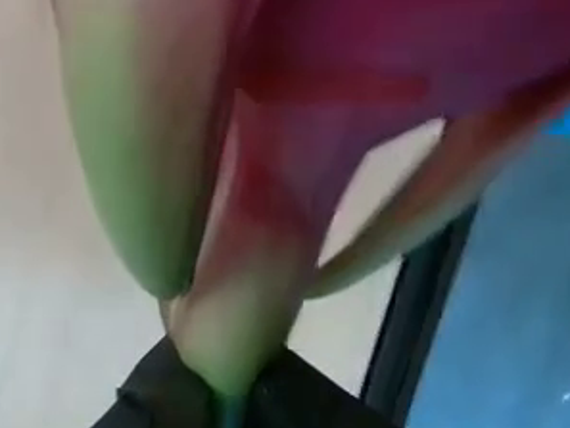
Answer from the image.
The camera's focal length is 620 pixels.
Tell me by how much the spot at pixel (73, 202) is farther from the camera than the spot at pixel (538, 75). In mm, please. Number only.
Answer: 73
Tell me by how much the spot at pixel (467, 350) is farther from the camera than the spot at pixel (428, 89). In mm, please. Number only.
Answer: 1293
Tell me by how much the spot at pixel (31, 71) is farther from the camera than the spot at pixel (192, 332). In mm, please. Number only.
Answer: 63
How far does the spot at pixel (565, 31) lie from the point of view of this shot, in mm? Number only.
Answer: 79
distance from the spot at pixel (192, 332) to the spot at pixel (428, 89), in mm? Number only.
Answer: 42
